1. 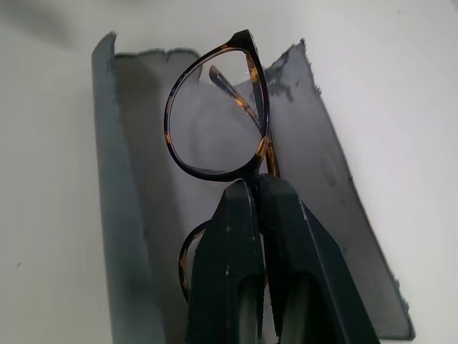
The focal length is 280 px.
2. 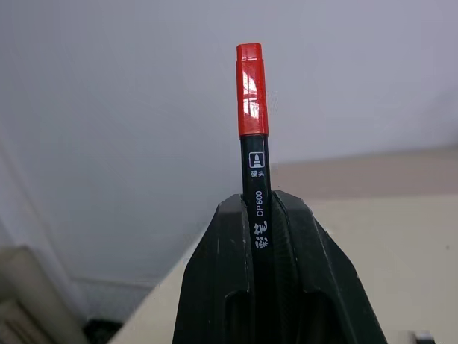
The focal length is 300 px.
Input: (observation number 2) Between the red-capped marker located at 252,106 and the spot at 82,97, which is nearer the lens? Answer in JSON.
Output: {"value": "red-capped marker located at 252,106"}
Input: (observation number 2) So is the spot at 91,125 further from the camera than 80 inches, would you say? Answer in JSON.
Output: {"value": false}
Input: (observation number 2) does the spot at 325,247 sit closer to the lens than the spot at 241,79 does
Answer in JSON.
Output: {"value": true}
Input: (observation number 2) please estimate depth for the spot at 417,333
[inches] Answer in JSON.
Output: {"value_in": 9.3}
